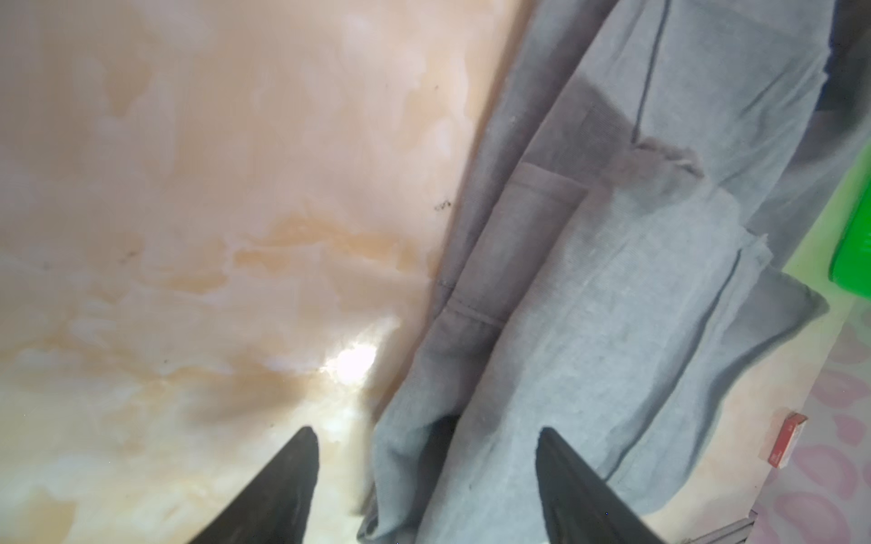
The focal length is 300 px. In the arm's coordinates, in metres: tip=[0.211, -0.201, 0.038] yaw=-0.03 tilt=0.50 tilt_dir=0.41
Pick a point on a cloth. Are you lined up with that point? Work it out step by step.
Cloth: pixel (651, 270)
Where the gripper would land: (384, 385)
Offset right in the picture ≈ 0.073 m
Offset up in the picture ≈ 0.048 m
Picture right, in the arm's axes = (cos(yaw), sin(yaw)) = (cos(-0.03), sin(-0.03)) = (1.000, -0.030)
Picture up, in the arm's axes = (-sin(yaw), cos(yaw)) = (0.030, 1.000)
Move = offset right × picture right + offset up × picture up = 0.073 × (1.000, -0.030) + 0.048 × (0.030, 1.000) = (0.074, 0.046) m
Goal = tip + move = (0.211, -0.201) + (0.074, 0.046) = (0.285, -0.155) m
Distance to move = √(0.074² + 0.046²) = 0.087 m
Lined up (within 0.02 m)? 0.087 ≥ 0.02, so no
